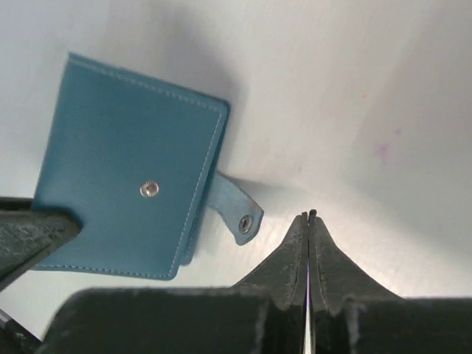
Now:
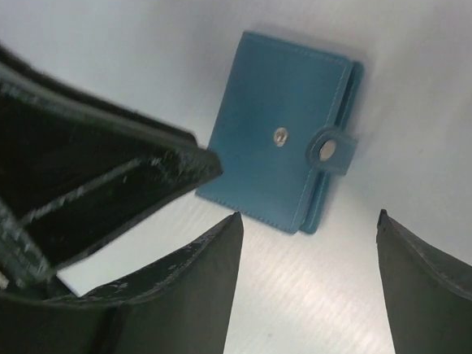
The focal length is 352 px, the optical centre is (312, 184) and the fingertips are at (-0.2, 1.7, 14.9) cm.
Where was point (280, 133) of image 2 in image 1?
[149, 186]
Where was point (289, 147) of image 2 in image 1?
[162, 200]
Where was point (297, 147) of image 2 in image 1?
[173, 199]
